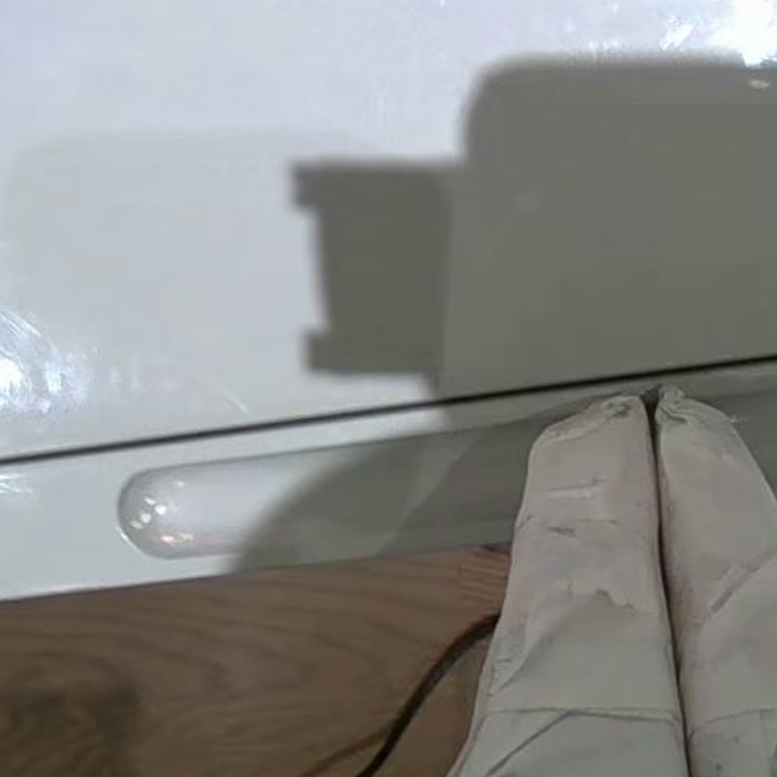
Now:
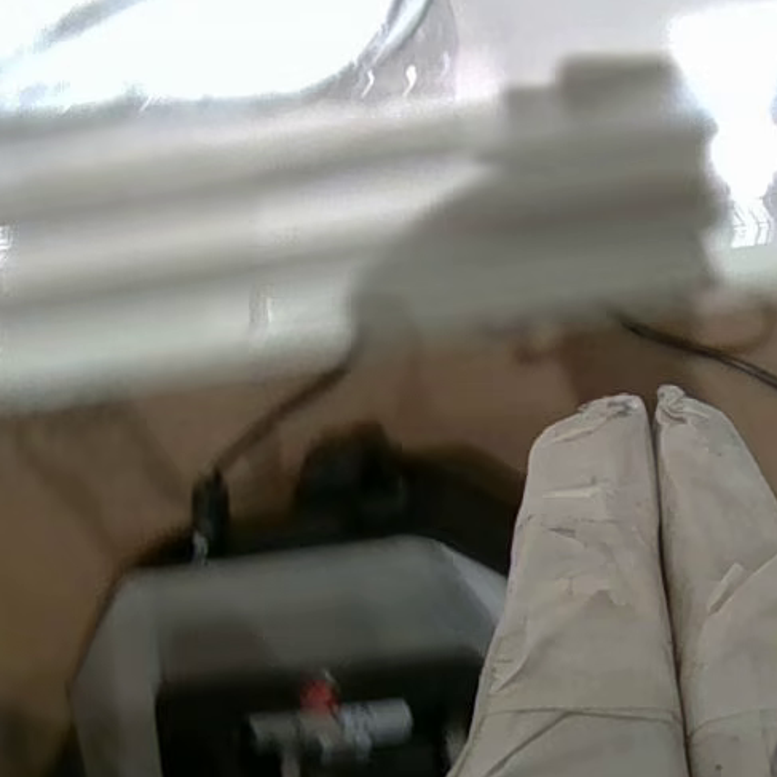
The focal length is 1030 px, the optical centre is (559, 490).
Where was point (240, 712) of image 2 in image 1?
out of view
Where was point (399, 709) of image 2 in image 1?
out of view
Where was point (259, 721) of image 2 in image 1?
out of view
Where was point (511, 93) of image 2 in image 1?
hidden
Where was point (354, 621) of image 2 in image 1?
out of view
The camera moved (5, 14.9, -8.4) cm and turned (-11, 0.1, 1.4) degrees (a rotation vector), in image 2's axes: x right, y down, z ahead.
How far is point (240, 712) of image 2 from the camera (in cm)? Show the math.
Same point in image 1: out of view, so can't triangulate
Depth: about 77.2 cm
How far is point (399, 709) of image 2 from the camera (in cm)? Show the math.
Same point in image 1: out of view, so can't triangulate
Depth: about 75.8 cm
